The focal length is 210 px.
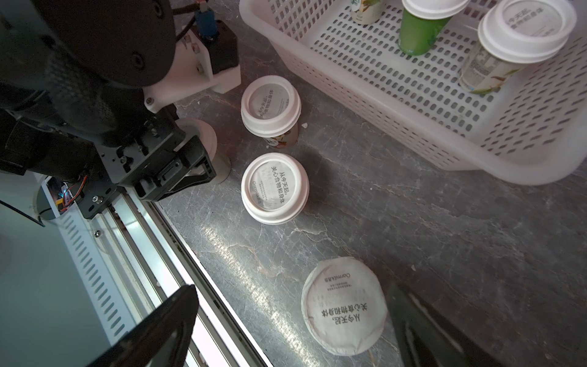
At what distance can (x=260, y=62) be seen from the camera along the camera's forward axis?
35.6 centimetres

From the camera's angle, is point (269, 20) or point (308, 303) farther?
point (269, 20)

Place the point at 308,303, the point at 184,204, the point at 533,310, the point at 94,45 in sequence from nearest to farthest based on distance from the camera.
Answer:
the point at 94,45 → the point at 308,303 → the point at 533,310 → the point at 184,204

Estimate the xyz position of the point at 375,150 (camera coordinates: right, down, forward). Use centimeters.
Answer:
(11.6, -3.7, 27.9)

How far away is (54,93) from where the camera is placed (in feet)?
0.303

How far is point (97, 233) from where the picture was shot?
12.36 inches

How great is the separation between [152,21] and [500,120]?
1.116 ft

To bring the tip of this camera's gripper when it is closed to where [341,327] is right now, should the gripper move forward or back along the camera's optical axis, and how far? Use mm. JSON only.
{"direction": "forward", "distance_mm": 82}

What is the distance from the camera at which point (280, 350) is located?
236 millimetres

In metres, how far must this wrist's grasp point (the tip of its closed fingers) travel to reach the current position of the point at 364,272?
0.113

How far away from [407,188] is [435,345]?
0.225m

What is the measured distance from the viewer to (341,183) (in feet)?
0.902

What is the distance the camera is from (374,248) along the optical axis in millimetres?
247

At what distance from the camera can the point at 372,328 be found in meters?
0.171

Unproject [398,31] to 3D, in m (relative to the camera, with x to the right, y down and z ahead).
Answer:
(0.168, -0.215, 0.318)

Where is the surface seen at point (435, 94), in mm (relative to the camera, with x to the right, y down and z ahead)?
(198, -108, 280)

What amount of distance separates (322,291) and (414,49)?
0.316 m

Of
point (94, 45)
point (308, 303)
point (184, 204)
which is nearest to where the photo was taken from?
point (94, 45)

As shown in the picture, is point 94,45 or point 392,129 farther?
point 392,129

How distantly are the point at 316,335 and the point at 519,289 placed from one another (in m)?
0.219

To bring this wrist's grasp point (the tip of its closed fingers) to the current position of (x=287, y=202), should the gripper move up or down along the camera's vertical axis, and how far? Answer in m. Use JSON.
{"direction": "up", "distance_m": 0.029}

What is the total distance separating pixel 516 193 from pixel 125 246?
1.690ft

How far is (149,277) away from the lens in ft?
0.947

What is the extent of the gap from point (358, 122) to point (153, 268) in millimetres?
347

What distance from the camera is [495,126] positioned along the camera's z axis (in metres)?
0.241

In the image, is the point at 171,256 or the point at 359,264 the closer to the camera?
the point at 359,264

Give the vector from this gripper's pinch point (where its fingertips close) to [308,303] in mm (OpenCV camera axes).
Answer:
(16, 52, 89)
